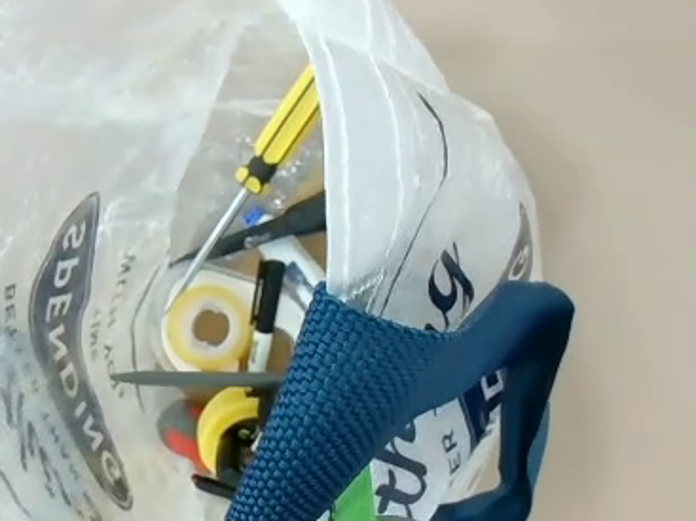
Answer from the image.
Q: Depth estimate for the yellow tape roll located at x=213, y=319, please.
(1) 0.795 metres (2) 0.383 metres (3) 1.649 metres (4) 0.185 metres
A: (2)
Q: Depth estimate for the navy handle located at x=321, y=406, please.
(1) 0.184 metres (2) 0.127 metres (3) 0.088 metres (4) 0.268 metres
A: (3)
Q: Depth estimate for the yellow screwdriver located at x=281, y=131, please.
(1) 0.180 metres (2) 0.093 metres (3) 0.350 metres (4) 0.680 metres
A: (3)
